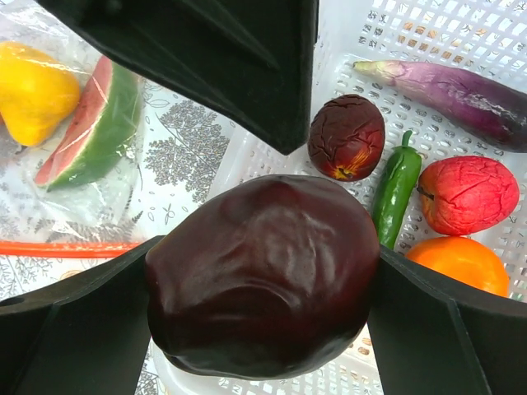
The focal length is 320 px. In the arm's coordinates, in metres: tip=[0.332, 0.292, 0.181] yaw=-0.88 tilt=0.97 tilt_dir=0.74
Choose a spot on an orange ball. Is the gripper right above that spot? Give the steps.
Orange ball: pixel (459, 258)
Going straight down, the gripper lands at: (260, 242)
Gap right in the picture ≈ 0.143 m
Gap up in the picture ≈ -0.014 m
Picture right, in the arm's axes = (cos(yaw), sin(yaw)) = (cos(-0.88), sin(-0.88)) = (0.637, -0.771)
Picture up, in the arm's axes = (-sin(yaw), cos(yaw)) = (0.771, 0.637)
Move = gap right × picture right + gap up × picture up = 0.143 × (0.637, -0.771) + (-0.014) × (0.771, 0.637) = (0.080, -0.119) m
Target = tip + move = (0.332, 0.292) + (0.080, -0.119) = (0.412, 0.173) m
Distance to move = √(0.080² + (-0.119)²) = 0.143 m
Lined up (within 0.02 m)? 0.143 ≥ 0.02, so no
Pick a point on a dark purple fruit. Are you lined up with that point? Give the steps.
Dark purple fruit: pixel (260, 280)
Going straight down, the gripper lands at: (260, 242)
Gap right in the picture ≈ 0.005 m
Gap up in the picture ≈ -0.008 m
Picture right, in the arm's axes = (cos(yaw), sin(yaw)) = (cos(-0.88), sin(-0.88)) = (0.637, -0.771)
Picture up, in the arm's axes = (-sin(yaw), cos(yaw)) = (0.771, 0.637)
Move = gap right × picture right + gap up × picture up = 0.005 × (0.637, -0.771) + (-0.008) × (0.771, 0.637) = (-0.003, -0.009) m
Target = tip + move = (0.332, 0.292) + (-0.003, -0.009) = (0.329, 0.283) m
Distance to move = √((-0.003)² + (-0.009)²) = 0.009 m
Lined up (within 0.02 m)? 0.009 < 0.02, so yes
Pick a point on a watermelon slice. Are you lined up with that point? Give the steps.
Watermelon slice: pixel (103, 127)
Going straight down, the gripper lands at: (260, 242)
Gap right in the picture ≈ -0.154 m
Gap up in the picture ≈ 0.098 m
Picture right, in the arm's axes = (cos(yaw), sin(yaw)) = (cos(-0.88), sin(-0.88)) = (0.637, -0.771)
Picture up, in the arm's axes = (-sin(yaw), cos(yaw)) = (0.771, 0.637)
Move = gap right × picture right + gap up × picture up = -0.154 × (0.637, -0.771) + 0.098 × (0.771, 0.637) = (-0.023, 0.181) m
Target = tip + move = (0.332, 0.292) + (-0.023, 0.181) = (0.309, 0.473) m
Distance to move = √((-0.023)² + 0.181²) = 0.182 m
Lined up (within 0.02 m)? 0.182 ≥ 0.02, so no
